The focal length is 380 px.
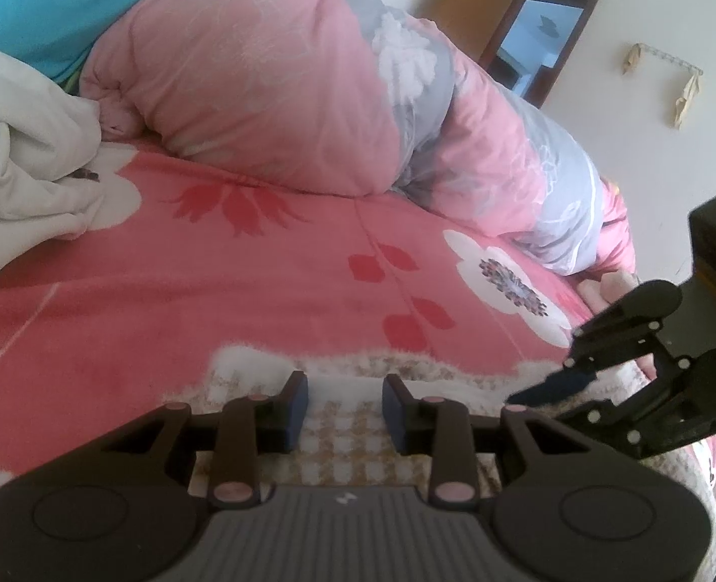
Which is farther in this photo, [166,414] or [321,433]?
[321,433]

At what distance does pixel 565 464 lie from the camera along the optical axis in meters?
0.063

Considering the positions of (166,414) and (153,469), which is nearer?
(153,469)

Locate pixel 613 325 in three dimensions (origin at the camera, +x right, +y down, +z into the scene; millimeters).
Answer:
(164, 22, 201)

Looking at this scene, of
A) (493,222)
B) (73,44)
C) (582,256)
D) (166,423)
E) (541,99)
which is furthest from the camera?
(541,99)

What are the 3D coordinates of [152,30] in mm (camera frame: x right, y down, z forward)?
(-180, -234, 238)

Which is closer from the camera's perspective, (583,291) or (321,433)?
(321,433)

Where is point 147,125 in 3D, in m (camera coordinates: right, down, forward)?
(-0.225, -0.179, 0.330)

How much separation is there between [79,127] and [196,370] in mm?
235

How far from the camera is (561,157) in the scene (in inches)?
22.23

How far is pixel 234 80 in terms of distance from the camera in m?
0.297

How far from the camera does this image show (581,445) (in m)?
0.071

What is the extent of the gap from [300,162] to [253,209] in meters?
0.080

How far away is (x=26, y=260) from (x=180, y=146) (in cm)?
22.5

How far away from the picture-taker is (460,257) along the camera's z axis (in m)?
0.526

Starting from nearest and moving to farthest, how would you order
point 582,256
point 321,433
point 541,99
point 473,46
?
point 321,433 < point 582,256 < point 541,99 < point 473,46

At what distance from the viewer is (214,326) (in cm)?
20.8

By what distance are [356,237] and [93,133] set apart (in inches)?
11.47

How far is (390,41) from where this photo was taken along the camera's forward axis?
0.392m

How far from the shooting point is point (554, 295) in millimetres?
637

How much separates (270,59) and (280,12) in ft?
0.192

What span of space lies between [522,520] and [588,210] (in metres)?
0.747

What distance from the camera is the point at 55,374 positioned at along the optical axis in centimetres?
12.6
